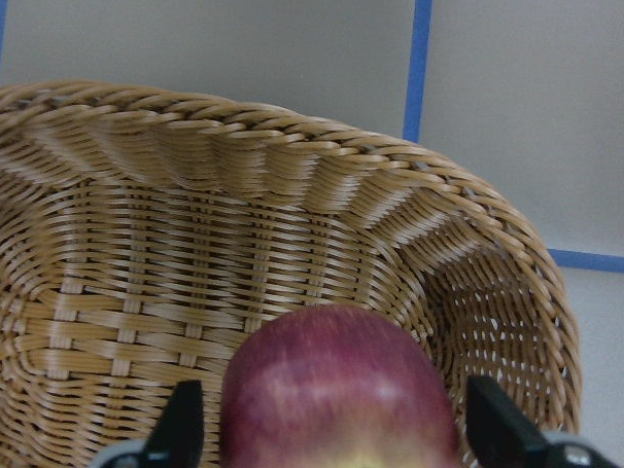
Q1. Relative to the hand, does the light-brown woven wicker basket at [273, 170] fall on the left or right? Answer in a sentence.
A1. From the hand's current position, the light-brown woven wicker basket at [273, 170] is to the left.

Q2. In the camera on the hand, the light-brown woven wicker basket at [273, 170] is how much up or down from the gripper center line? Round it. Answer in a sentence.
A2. In the tool frame, the up-or-down offset from the tool line to the light-brown woven wicker basket at [273, 170] is 7 centimeters up.

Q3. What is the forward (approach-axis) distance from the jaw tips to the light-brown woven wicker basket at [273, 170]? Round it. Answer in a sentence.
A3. Depth-wise, along the approach, the light-brown woven wicker basket at [273, 170] lies in front of the fingers by 8 centimeters.

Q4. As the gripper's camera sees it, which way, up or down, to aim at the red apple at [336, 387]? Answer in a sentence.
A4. As shown by the wrist cam, the gripper reaches the red apple at [336, 387] in aim by moving up.

